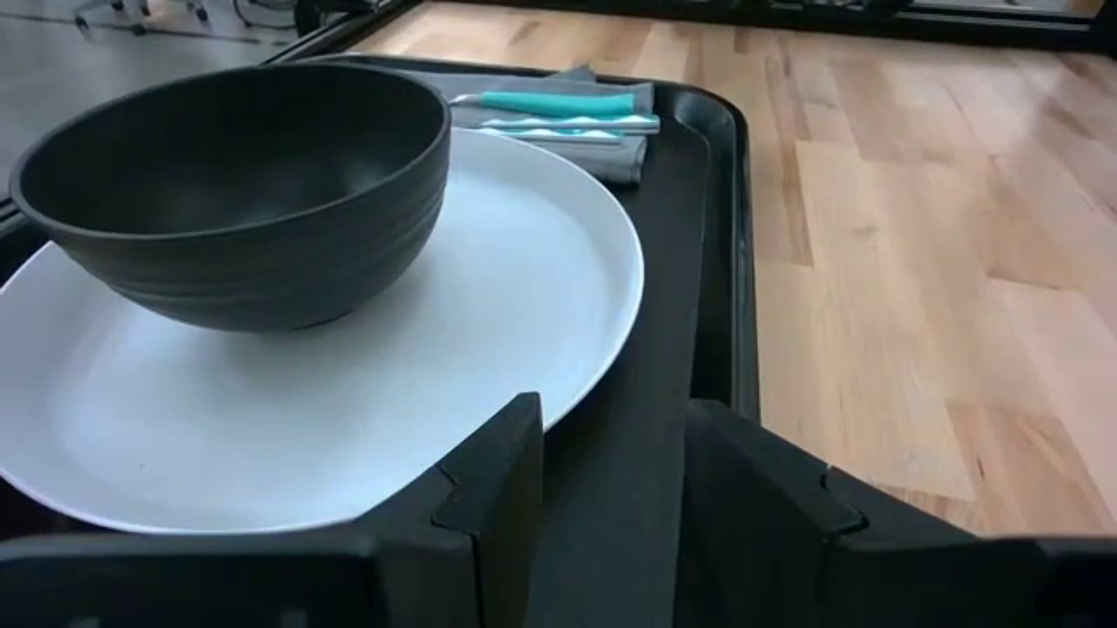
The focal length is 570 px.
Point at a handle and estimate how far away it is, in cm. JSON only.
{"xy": [517, 102], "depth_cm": 32.5}
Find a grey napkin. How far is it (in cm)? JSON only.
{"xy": [611, 163], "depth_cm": 28.2}
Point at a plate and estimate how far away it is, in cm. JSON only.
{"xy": [187, 430], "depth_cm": 18.4}
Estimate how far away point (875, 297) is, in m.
0.223
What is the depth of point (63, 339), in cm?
20.0
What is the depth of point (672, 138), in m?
0.315
